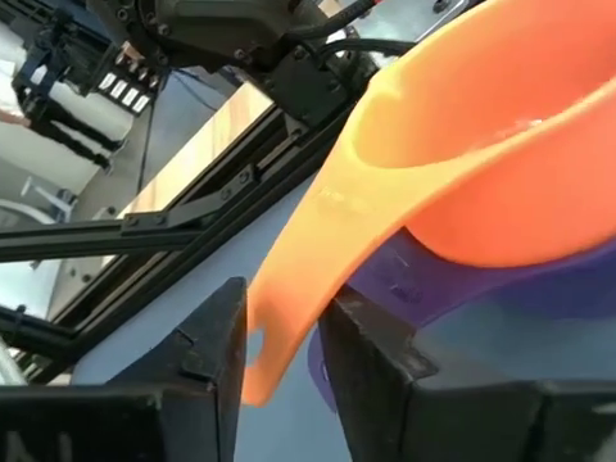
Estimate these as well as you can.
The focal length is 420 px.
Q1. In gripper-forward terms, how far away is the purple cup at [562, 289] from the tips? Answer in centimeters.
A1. 2.6 centimeters

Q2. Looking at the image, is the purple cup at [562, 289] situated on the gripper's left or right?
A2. right

